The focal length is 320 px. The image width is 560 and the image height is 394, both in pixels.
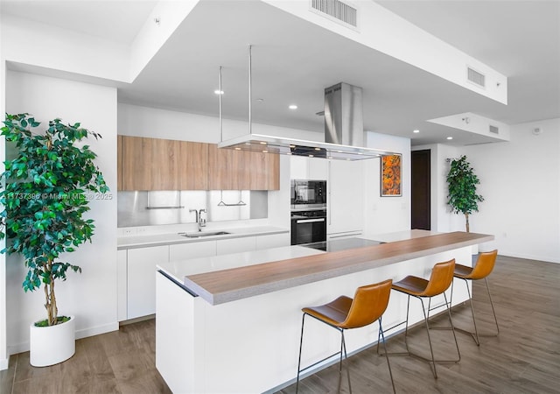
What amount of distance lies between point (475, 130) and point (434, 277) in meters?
4.50

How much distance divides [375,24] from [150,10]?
1.75 m

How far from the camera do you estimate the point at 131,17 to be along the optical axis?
8.68 ft

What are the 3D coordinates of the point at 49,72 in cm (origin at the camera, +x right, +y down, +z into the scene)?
(-209, -113, 290)

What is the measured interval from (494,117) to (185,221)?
5930 millimetres

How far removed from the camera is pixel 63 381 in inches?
97.2

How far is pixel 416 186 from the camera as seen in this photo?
812cm

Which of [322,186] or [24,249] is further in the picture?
[322,186]

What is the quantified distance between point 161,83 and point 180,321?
2.30 metres

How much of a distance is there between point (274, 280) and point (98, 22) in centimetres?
262

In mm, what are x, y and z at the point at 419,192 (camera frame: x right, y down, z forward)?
(3502, -121, 8023)

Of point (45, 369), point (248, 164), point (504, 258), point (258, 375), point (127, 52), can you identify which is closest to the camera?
point (258, 375)

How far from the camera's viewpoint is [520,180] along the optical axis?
680 centimetres

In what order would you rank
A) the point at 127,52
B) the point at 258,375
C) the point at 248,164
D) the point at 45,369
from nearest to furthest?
1. the point at 258,375
2. the point at 45,369
3. the point at 127,52
4. the point at 248,164

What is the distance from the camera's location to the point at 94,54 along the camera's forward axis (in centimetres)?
298

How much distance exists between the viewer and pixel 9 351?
111 inches

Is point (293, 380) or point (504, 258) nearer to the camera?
point (293, 380)

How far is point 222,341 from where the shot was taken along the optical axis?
6.66ft

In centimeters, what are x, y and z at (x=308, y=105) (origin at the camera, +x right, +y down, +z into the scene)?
(36, -115, 402)

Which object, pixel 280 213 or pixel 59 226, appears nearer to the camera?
pixel 59 226

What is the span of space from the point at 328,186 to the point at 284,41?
3.26 m

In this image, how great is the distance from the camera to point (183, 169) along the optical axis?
4.08 metres

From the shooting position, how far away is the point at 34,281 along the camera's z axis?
262 centimetres
